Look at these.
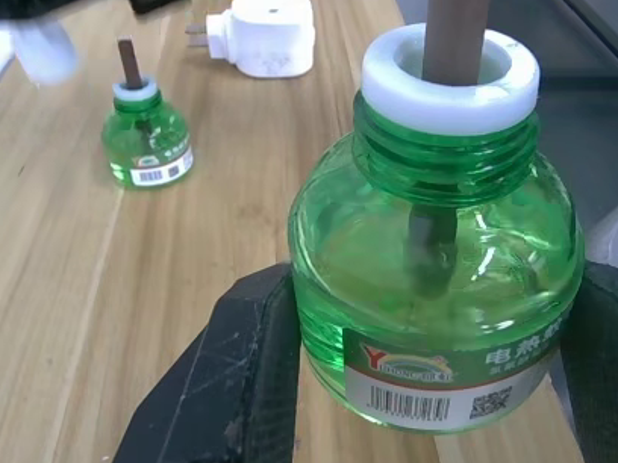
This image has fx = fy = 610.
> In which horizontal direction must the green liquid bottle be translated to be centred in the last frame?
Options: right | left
right
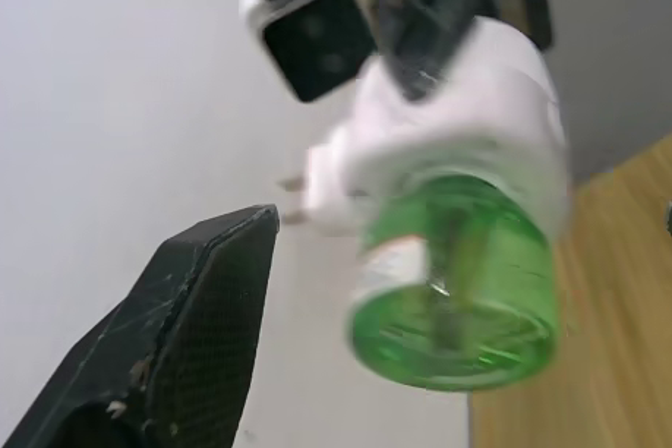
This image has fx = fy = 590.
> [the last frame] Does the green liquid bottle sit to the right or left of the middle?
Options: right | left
right
